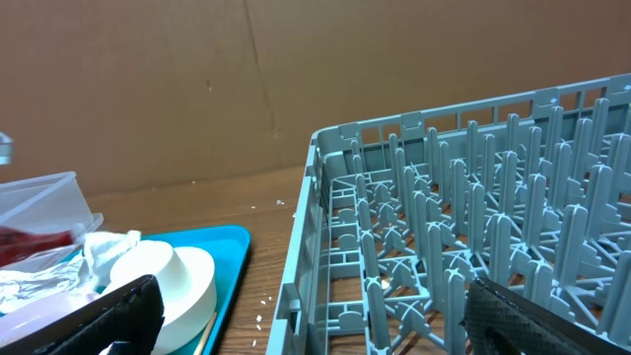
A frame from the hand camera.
Prompt: between the spot at (446, 209) and the spot at (421, 99) which is further from camera
Response: the spot at (421, 99)

Prompt: between the spot at (385, 106) and the spot at (443, 226) which is further from camera
Response: the spot at (385, 106)

Prompt: between the spot at (387, 172) and the spot at (231, 83) which is further from camera
Response: the spot at (231, 83)

Prompt: Quick one: depth of the spot at (103, 100)?
Response: 63.4 cm

Prompt: Work out how far the spot at (443, 226) is from the spot at (446, 209).
Response: 9.0 cm

